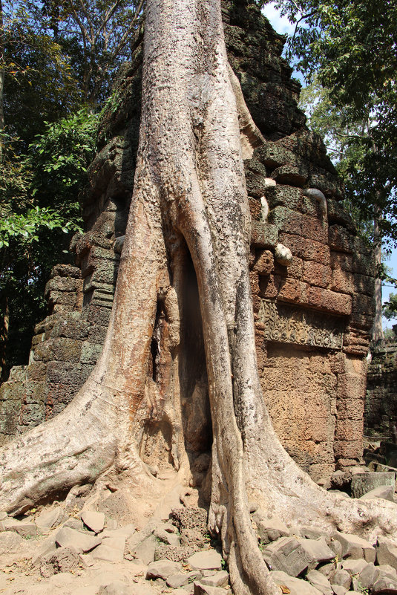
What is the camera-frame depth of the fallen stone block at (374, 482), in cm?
370.1
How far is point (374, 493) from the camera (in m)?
3.24
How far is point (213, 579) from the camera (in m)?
2.21
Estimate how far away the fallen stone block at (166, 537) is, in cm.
260.4
